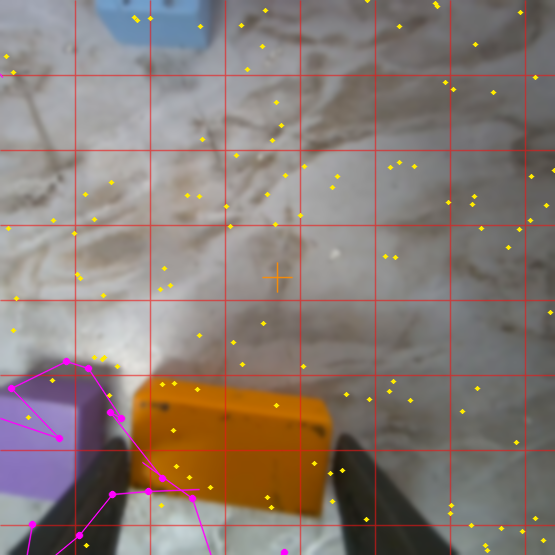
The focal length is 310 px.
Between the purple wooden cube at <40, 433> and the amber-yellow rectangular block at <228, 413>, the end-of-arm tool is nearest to the amber-yellow rectangular block.
